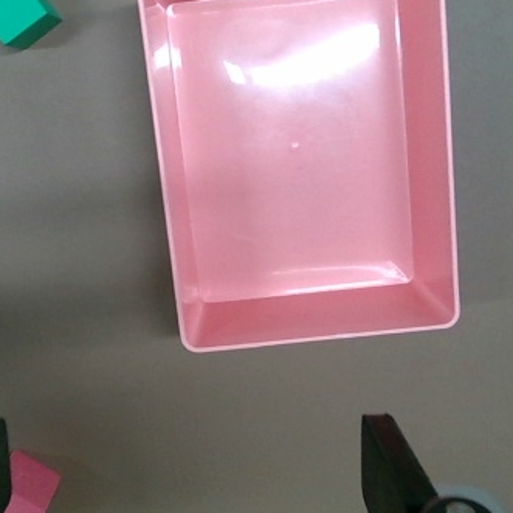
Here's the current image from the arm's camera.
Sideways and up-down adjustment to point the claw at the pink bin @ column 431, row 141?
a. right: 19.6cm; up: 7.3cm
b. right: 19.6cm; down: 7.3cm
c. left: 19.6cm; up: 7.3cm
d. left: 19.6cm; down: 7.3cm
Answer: a.
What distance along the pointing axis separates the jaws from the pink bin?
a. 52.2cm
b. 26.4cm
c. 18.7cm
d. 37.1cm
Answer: d.
